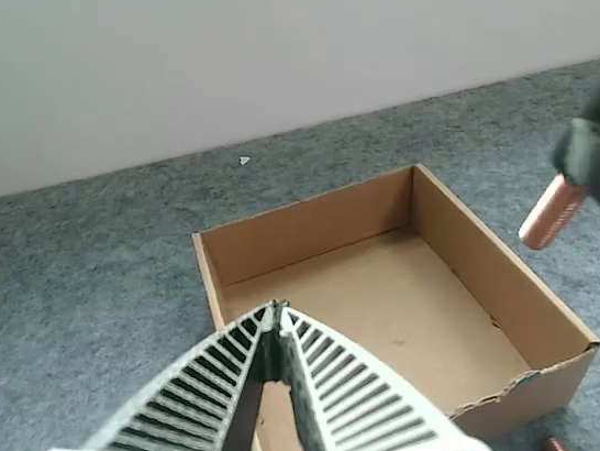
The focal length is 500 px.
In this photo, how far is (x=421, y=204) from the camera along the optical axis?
32.5 cm

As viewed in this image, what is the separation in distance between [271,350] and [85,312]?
0.254 m

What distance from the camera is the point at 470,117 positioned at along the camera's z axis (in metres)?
0.448

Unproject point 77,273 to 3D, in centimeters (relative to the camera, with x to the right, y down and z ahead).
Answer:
(-16.1, 3.5, 36.1)

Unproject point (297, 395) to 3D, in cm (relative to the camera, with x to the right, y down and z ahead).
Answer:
(-0.1, 3.7, 10.7)

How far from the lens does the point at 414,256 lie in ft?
1.074

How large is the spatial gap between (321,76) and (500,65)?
17.9cm

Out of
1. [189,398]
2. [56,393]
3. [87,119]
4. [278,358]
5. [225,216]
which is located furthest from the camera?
[87,119]

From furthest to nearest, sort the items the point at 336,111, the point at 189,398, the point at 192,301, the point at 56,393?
1. the point at 336,111
2. the point at 192,301
3. the point at 56,393
4. the point at 189,398

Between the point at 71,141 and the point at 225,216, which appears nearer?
the point at 225,216

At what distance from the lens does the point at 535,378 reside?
0.666 ft

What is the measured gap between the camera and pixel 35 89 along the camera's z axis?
39.6 centimetres

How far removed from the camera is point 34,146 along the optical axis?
0.424 metres

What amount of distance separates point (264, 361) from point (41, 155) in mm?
390

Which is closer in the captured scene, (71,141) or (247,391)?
(247,391)

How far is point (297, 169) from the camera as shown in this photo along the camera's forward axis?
0.421 m

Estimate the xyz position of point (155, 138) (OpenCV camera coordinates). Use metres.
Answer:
(-0.128, -0.077, 0.444)

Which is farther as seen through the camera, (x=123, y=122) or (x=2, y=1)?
(x=123, y=122)

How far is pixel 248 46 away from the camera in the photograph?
0.413m

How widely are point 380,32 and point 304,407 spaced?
396 mm

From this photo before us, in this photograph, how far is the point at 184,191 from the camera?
1.373ft

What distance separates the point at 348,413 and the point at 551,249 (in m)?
0.278
